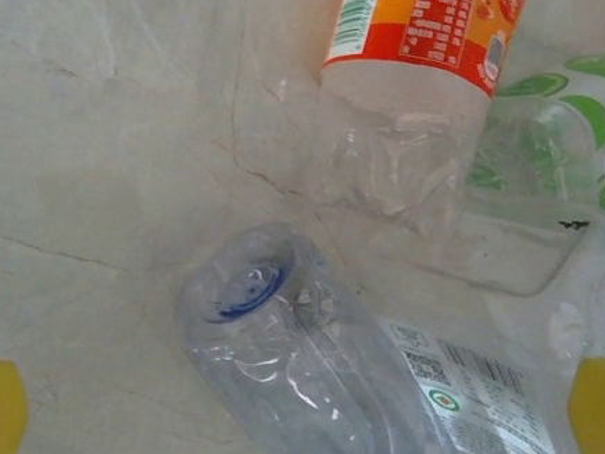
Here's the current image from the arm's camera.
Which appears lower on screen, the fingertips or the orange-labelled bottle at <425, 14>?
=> The fingertips are lower in the camera image.
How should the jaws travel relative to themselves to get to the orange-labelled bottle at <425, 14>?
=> Should be 0.038 m right, 0.047 m up and 0.095 m forward.
